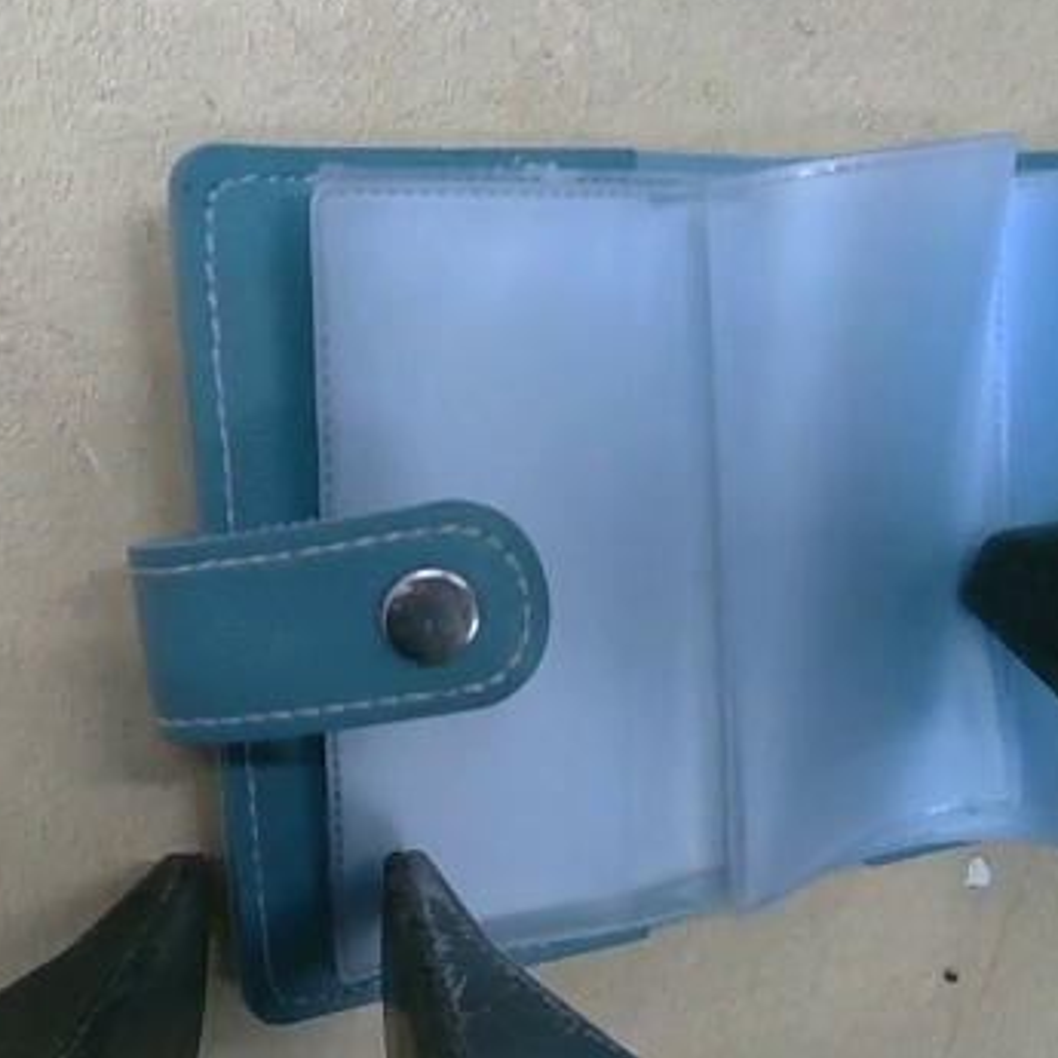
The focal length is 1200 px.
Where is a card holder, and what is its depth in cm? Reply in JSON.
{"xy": [734, 400], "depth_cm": 15.3}
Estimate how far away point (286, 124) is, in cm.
13.9
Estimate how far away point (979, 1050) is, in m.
0.204
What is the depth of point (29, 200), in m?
0.131
